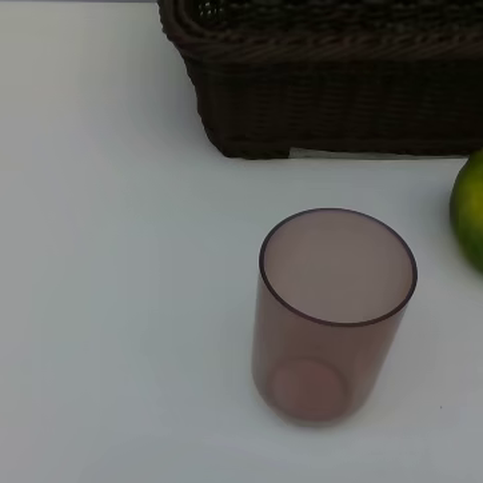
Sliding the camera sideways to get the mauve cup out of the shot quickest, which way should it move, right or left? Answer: left
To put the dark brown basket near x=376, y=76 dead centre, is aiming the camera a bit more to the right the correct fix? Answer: yes
